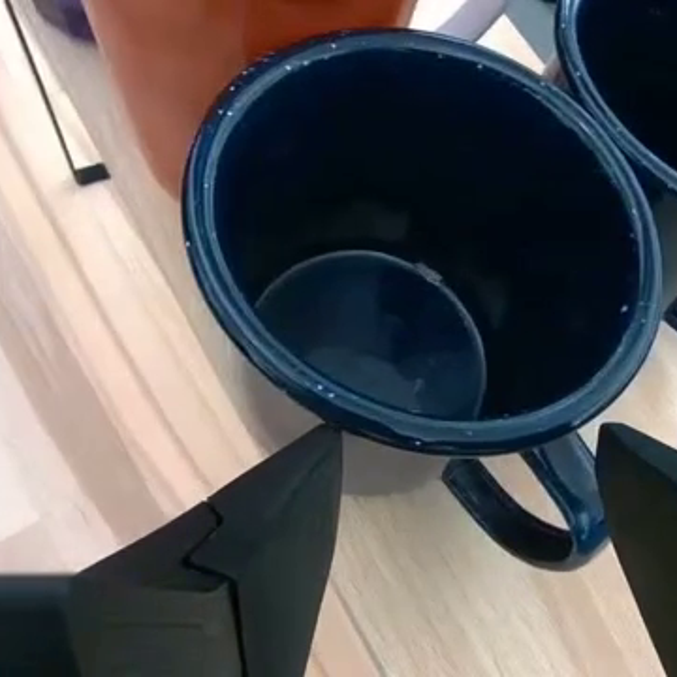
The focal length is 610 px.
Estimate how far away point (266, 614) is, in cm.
6.8
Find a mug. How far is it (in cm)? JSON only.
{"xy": [424, 254], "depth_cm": 20.5}
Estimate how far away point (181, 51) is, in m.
0.146
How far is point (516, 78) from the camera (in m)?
0.151
